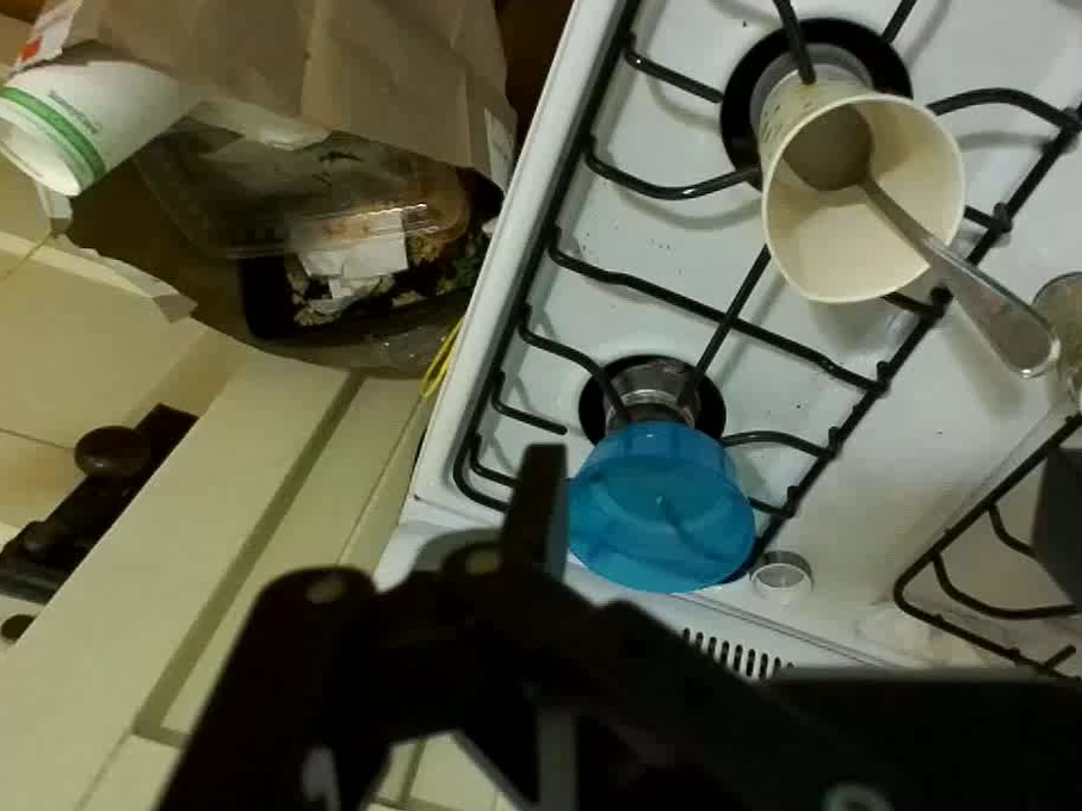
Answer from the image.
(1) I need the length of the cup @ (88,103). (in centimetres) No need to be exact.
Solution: 9 cm
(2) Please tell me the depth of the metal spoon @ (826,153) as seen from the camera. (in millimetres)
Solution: 421 mm
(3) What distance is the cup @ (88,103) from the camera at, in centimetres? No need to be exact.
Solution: 48 cm
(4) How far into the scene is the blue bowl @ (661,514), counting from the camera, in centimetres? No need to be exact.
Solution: 58 cm
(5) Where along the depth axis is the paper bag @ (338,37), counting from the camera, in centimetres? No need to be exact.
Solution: 56 cm
